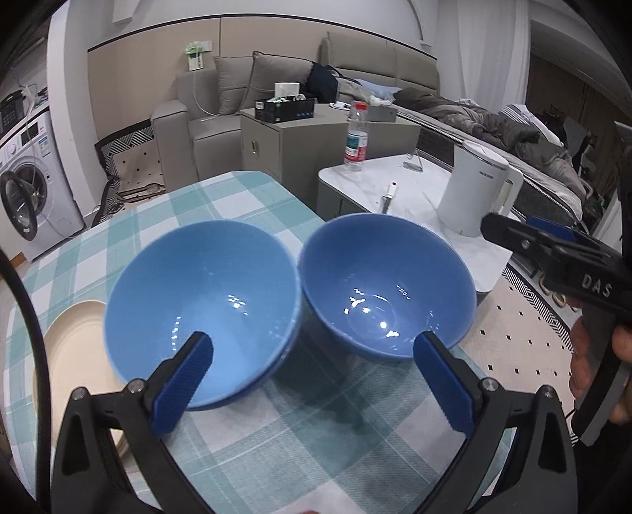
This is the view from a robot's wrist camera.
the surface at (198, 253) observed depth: 227 mm.
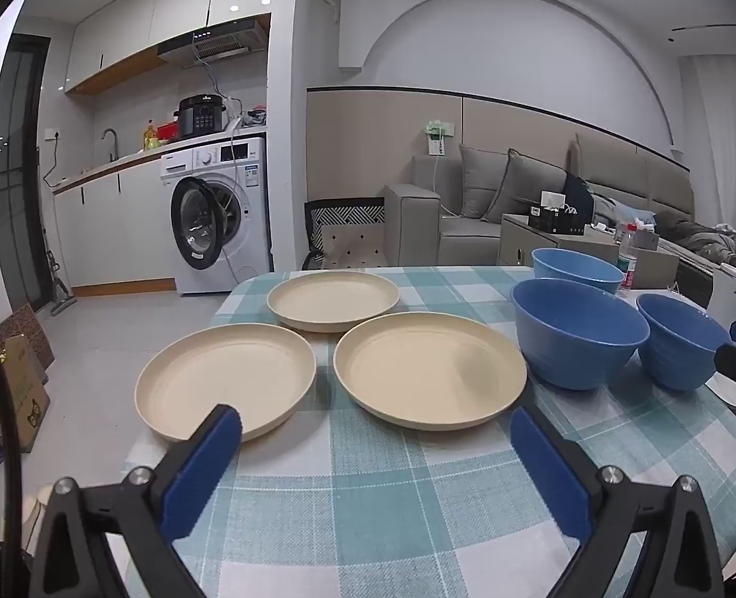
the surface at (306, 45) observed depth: 1518 mm.
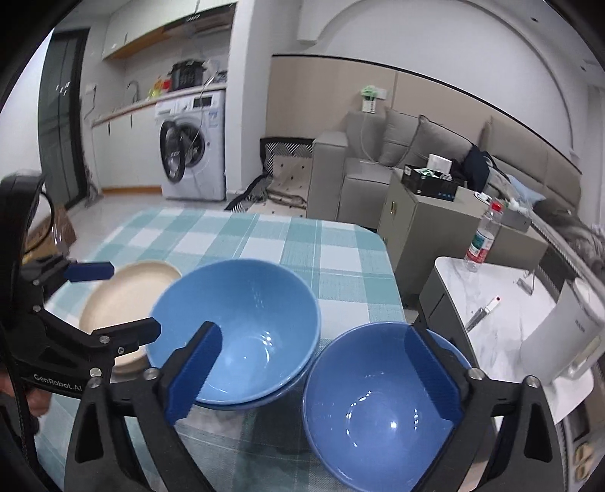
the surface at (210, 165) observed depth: 1462 mm.
